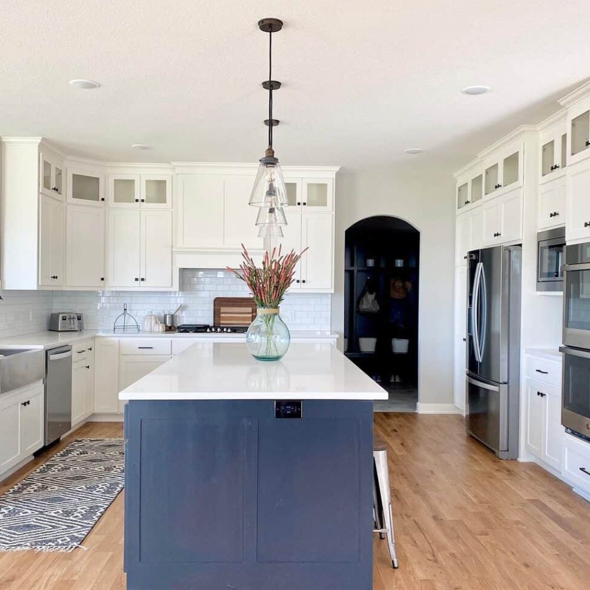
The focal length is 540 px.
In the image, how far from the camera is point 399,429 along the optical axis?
526cm

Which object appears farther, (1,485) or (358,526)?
(1,485)

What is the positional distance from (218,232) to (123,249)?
3.31 feet

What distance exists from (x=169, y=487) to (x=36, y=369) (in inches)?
90.8

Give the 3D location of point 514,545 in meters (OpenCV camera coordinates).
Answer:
(1.15, 1.31, 2.84)

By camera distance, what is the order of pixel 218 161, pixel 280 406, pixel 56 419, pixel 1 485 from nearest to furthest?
pixel 280 406
pixel 1 485
pixel 56 419
pixel 218 161

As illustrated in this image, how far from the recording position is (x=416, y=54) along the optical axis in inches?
117

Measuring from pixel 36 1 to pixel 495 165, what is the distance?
3818 mm

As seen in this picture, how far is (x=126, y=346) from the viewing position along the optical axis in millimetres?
5385

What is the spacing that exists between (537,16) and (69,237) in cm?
443

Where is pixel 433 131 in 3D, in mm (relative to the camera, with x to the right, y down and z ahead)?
(1114, -1315, 4394)

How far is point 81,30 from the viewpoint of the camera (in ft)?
8.84

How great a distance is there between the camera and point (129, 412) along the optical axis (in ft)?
7.51

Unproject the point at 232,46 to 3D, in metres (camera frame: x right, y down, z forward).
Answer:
(-0.33, -1.31, 2.86)

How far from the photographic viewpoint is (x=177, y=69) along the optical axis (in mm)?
3164

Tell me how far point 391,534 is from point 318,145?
3.31m

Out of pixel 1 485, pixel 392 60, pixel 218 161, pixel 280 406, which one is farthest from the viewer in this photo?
pixel 218 161

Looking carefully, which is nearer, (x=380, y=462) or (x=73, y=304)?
(x=380, y=462)

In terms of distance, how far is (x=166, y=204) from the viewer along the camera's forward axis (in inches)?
222

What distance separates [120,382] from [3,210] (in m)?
1.92

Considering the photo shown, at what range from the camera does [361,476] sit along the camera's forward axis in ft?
7.68

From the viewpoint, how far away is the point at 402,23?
2.63 metres
